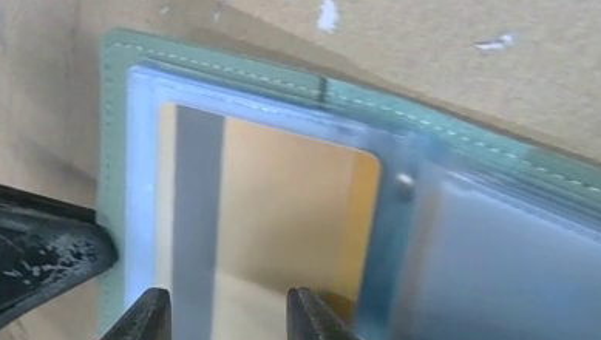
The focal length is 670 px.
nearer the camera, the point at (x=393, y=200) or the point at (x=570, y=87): The point at (x=570, y=87)
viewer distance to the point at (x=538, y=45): 11.7 cm
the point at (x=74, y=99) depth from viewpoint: 21.6 cm
